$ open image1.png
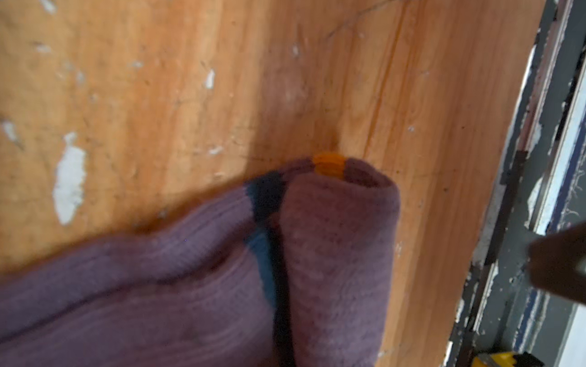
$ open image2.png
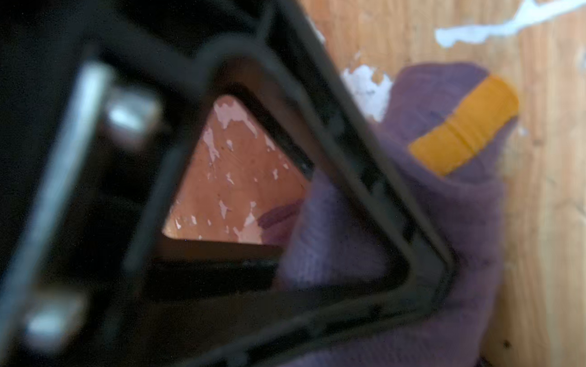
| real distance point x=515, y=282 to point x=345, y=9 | 9.2cm. |
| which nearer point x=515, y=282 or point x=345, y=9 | Point x=515, y=282. |
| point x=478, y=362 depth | 7.9cm. |
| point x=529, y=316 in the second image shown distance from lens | 7.4cm. |
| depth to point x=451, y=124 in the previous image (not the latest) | 10.4cm. |
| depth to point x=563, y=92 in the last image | 6.3cm. |
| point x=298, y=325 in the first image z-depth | 7.1cm. |
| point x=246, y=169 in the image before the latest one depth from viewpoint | 8.1cm. |
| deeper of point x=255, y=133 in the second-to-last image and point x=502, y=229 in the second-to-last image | Point x=502, y=229 in the second-to-last image. |
